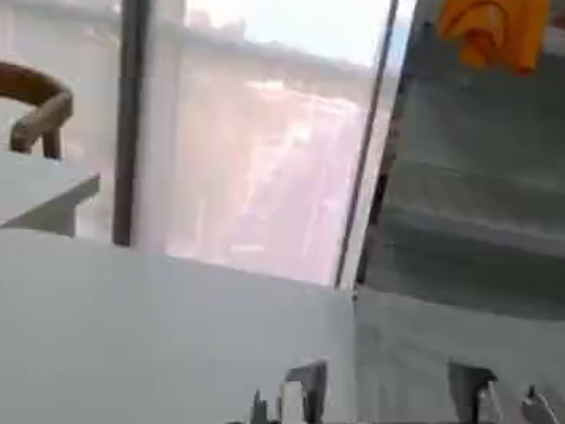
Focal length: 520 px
Input: For point [543, 247] and point [298, 111], whose distance to the camera is larger?
A) point [298, 111] B) point [543, 247]
Output: A
Input: What is the distance between the camera and point [314, 136]?
A) 5.1 ft B) 9.1 ft
Output: A
Input: More than 12 ft between the camera and point [116, 203]?
A) No B) Yes
Output: A
